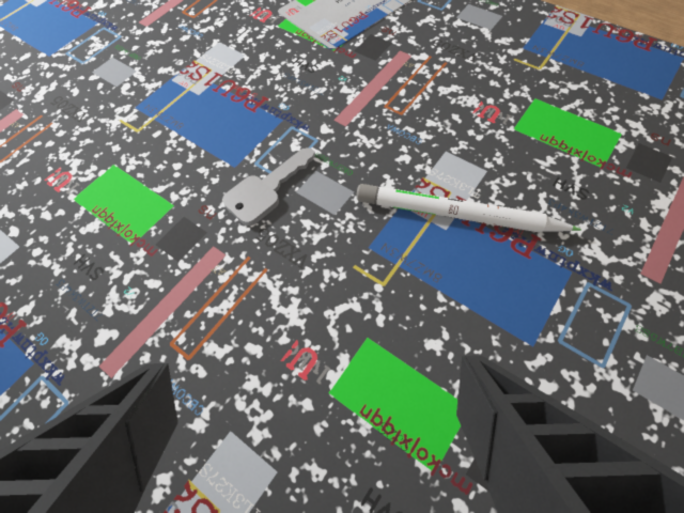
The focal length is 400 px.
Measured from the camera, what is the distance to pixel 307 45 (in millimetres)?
241

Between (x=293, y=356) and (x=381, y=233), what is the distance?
6.5cm

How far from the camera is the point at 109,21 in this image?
0.261 meters

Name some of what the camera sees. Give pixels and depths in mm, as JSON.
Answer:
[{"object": "pen", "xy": [461, 210], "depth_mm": 175}, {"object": "key", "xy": [263, 190], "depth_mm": 189}]

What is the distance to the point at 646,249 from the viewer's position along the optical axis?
0.170 meters

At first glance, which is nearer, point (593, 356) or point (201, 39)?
point (593, 356)

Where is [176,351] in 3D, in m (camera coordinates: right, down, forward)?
(-0.065, 0.037, 0.160)

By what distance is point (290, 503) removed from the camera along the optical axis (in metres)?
0.134

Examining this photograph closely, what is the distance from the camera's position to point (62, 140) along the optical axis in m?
0.215

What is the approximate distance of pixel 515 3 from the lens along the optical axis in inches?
9.79

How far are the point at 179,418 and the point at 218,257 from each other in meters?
0.067

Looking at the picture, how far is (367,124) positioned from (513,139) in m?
0.073

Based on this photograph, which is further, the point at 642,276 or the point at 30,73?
the point at 30,73

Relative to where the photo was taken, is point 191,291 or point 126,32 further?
point 126,32

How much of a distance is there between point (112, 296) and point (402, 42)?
0.677 ft

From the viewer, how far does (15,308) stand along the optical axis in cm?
17.2

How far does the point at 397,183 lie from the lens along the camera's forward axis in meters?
0.192

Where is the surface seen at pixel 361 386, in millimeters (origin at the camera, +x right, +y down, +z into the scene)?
(7, 48, 150)
